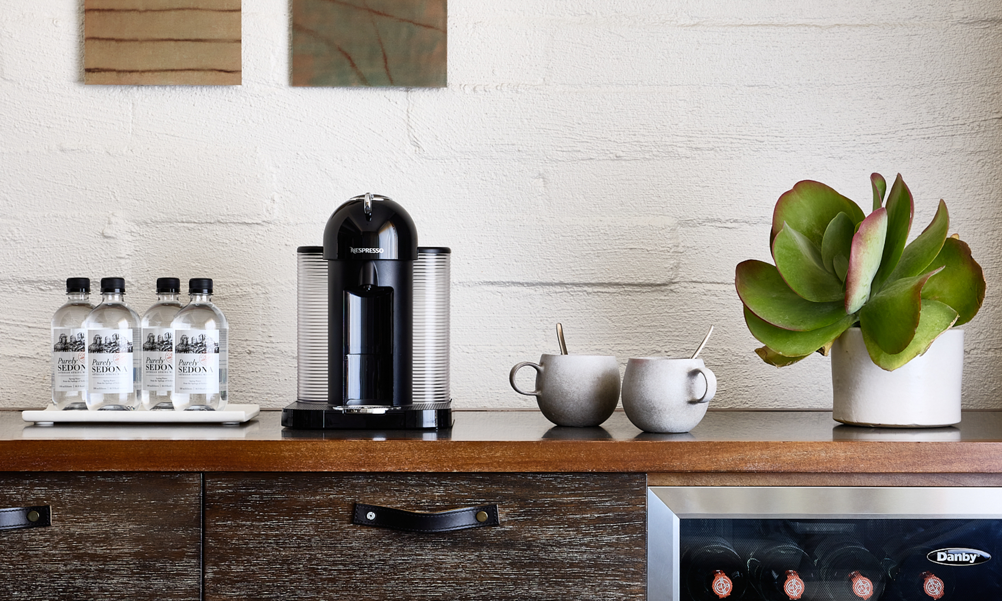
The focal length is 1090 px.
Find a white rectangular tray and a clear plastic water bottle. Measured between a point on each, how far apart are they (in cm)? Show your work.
White rectangular tray: pixel (143, 417), depth ≈ 144.0 cm
Clear plastic water bottle: pixel (70, 347), depth ≈ 149.0 cm
Offset across the image ≈ 14.8 cm
Depth offset = 149.0 − 144.0 = 5.0 cm
Distance = √(offset across the image² + depth offset²) = √(14.8² + 5.0²) = 15.6 cm
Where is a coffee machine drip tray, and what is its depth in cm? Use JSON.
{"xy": [368, 417], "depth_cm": 139.8}
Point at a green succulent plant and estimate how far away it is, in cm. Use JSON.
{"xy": [857, 278], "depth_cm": 133.7}
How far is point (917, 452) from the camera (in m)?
1.29
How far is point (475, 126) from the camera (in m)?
1.74
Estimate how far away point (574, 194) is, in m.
1.74
